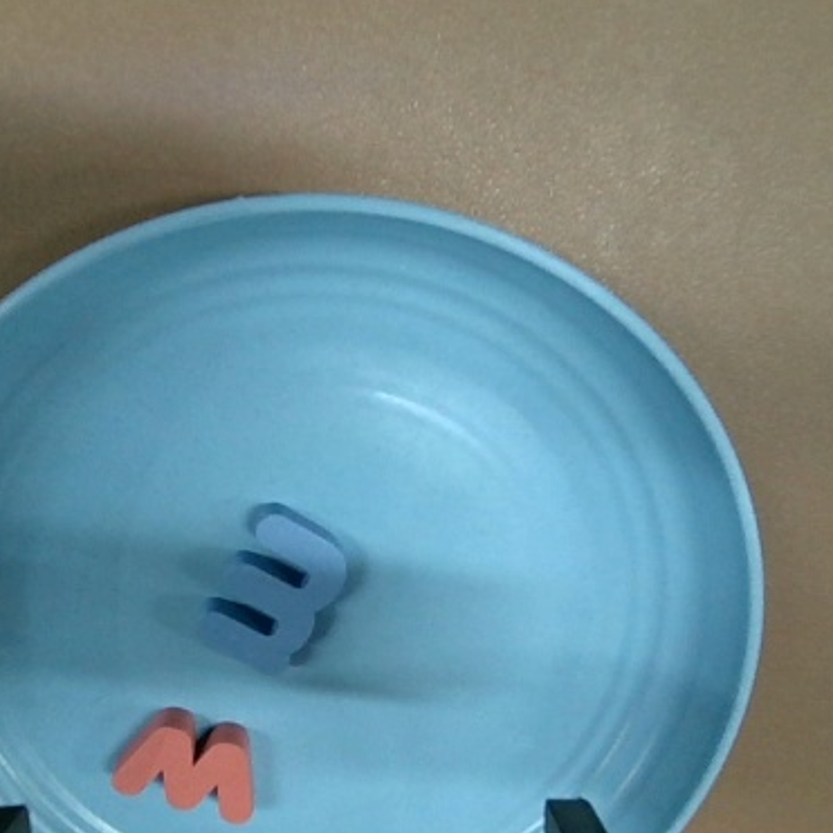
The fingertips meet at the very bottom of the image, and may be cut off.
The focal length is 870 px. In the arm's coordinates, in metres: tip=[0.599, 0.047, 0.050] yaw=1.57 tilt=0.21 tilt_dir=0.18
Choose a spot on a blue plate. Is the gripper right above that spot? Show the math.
Blue plate: at (658, 519)
Where the gripper would land: (293, 677)
Error right in the picture ≈ 0.085 m
Error up in the picture ≈ 0.040 m
Picture right, in the arm's axes = (cos(yaw), sin(yaw)) = (cos(1.57), sin(1.57)) = (0.001, 1.000)
Picture up, in the arm's axes = (-sin(yaw), cos(yaw)) = (-1.000, 0.001)
Move = error right × picture right + error up × picture up = 0.085 × (0.001, 1.000) + 0.040 × (-1.000, 0.001) = (-0.040, 0.085) m
New position = tip + move = (0.599, 0.047) + (-0.040, 0.085) = (0.559, 0.132) m
Length of the move = √((-0.040)² + 0.085²) = 0.094 m
Lined up (within 0.02 m)? 0.094 ≥ 0.02, so no
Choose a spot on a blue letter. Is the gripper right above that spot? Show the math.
Blue letter: at (279, 591)
Where the gripper would land: (293, 677)
Error right in the picture ≈ -0.002 m
Error up in the picture ≈ 0.027 m
Picture right, in the arm's axes = (cos(yaw), sin(yaw)) = (cos(1.57), sin(1.57)) = (0.001, 1.000)
Picture up, in the arm's axes = (-sin(yaw), cos(yaw)) = (-1.000, 0.001)
Move = error right × picture right + error up × picture up = -0.002 × (0.001, 1.000) + 0.027 × (-1.000, 0.001) = (-0.027, -0.002) m
New position = tip + move = (0.599, 0.047) + (-0.027, -0.002) = (0.572, 0.045) m
Length of the move = √((-0.027)² + (-0.002)²) = 0.027 m
Lined up (within 0.02 m)? 0.027 ≥ 0.02, so no
